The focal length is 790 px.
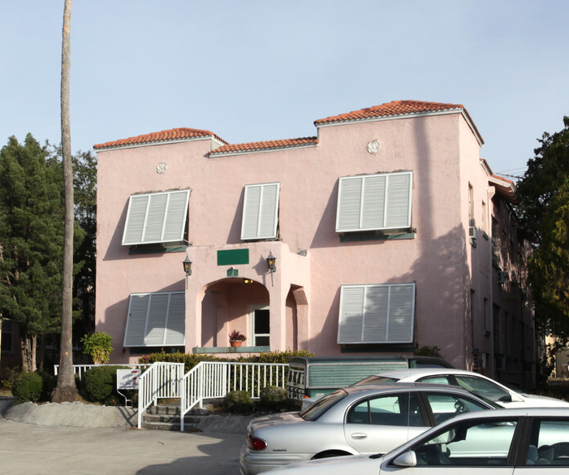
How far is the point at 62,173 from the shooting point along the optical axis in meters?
28.5

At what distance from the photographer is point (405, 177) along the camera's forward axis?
812 inches

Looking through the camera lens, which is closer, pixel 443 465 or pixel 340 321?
pixel 443 465

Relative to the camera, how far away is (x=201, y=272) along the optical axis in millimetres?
19788

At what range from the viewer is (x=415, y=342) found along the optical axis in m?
19.8

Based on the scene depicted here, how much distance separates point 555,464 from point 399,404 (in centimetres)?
260

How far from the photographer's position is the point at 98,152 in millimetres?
24009

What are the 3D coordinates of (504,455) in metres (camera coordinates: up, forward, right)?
(-1.71, 6.14, 1.72)

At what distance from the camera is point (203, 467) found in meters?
11.8

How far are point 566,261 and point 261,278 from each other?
7094 millimetres

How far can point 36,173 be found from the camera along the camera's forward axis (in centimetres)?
2636

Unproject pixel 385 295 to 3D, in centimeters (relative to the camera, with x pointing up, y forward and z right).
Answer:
(-151, 2033, 261)

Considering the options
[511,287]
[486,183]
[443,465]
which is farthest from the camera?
[511,287]

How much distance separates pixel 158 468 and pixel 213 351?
779 centimetres

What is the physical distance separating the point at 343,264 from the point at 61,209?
1133cm

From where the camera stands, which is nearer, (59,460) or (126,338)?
(59,460)

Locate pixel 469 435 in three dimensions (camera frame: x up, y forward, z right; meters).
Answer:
(-1.59, 6.29, 1.48)

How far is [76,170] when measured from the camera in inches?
1330

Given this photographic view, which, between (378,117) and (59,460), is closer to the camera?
(59,460)

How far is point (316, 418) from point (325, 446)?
0.40 m

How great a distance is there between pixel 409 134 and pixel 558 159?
6468 millimetres

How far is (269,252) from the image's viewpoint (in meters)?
19.3

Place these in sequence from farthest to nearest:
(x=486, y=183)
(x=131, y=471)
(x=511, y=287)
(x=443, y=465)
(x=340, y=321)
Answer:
(x=511, y=287)
(x=486, y=183)
(x=340, y=321)
(x=131, y=471)
(x=443, y=465)
